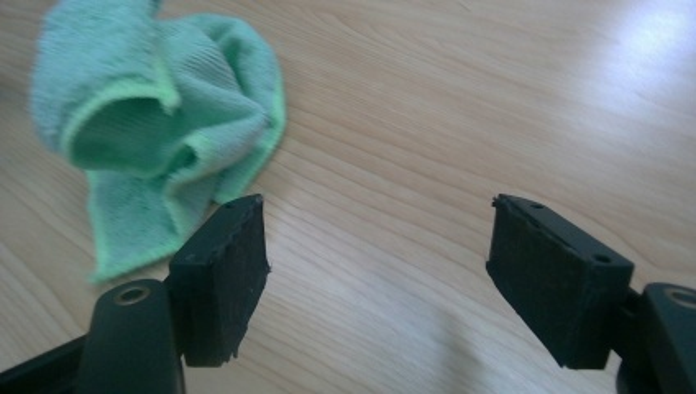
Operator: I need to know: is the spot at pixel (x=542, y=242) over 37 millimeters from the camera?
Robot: yes
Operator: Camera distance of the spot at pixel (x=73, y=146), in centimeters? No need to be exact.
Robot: 13
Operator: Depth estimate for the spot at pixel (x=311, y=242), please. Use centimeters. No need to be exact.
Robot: 15
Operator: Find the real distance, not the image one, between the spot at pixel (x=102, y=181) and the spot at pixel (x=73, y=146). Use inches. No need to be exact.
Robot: 2
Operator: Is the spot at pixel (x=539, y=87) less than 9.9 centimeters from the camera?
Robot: no
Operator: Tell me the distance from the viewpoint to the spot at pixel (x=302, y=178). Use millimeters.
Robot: 175
